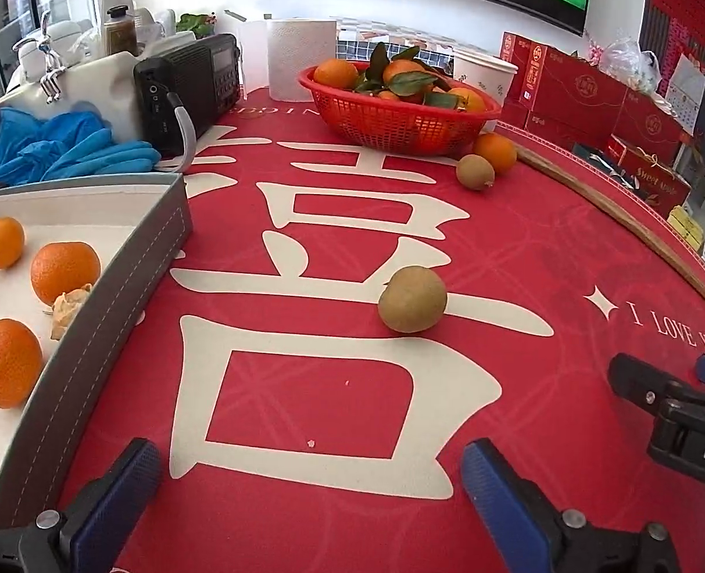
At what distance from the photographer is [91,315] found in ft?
0.331

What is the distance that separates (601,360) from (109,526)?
0.210 metres

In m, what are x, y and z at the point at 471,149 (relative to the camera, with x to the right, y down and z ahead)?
(0.106, -0.122, 0.286)

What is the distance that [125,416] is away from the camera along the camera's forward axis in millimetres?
106

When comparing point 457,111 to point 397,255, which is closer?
point 397,255

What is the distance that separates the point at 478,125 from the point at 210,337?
0.240 m

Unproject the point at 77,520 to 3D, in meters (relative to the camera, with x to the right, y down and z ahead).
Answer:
(-0.061, 0.050, 0.049)

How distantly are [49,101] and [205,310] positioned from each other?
0.825 ft

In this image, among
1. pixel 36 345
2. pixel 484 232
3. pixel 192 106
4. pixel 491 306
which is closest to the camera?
pixel 36 345

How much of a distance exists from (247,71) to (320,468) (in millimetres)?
416

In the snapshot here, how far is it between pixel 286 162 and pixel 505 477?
0.768ft

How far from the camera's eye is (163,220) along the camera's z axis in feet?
0.481

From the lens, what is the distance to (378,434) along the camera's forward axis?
4.49 inches

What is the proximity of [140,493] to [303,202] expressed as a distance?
0.569 ft

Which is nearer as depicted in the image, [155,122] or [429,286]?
[429,286]

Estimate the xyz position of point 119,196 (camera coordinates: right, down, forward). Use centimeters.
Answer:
(-12.9, -5.7, 16.8)

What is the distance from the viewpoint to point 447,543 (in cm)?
8.9

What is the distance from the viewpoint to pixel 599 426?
0.122 metres

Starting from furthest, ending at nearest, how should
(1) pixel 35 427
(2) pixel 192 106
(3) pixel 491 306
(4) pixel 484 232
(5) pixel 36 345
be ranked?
(2) pixel 192 106
(4) pixel 484 232
(3) pixel 491 306
(5) pixel 36 345
(1) pixel 35 427

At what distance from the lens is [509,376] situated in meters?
0.136

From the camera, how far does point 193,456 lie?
0.329ft

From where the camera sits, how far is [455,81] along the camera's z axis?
0.310 m
